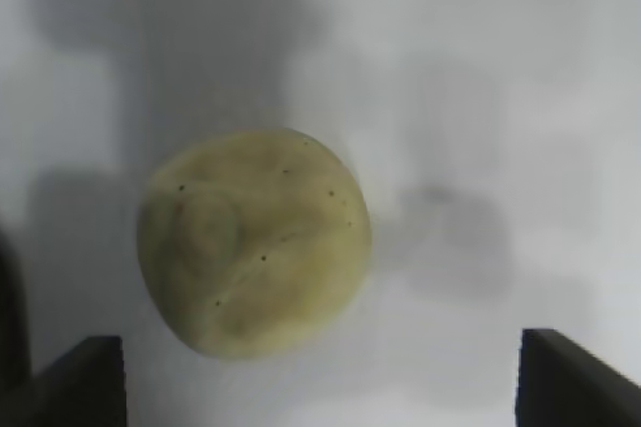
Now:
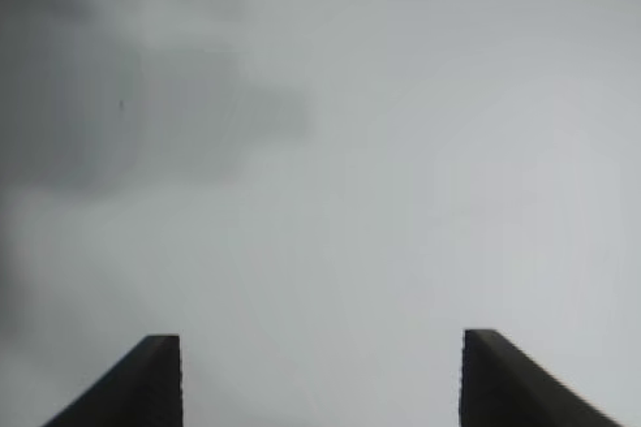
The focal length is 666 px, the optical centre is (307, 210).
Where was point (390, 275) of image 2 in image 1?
out of view
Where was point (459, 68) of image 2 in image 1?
out of view
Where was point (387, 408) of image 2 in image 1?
out of view
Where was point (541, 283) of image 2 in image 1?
out of view
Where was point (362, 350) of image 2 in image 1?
out of view
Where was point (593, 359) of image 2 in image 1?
out of view
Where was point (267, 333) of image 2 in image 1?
out of view
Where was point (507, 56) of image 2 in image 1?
out of view
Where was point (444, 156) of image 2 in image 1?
out of view
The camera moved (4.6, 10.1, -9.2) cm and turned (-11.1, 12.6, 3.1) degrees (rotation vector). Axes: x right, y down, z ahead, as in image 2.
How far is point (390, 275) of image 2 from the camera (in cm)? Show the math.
Same point in image 1: out of view, so can't triangulate
Depth: about 31.9 cm
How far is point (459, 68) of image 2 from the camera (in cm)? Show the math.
Same point in image 1: out of view, so can't triangulate
Depth: about 29.8 cm
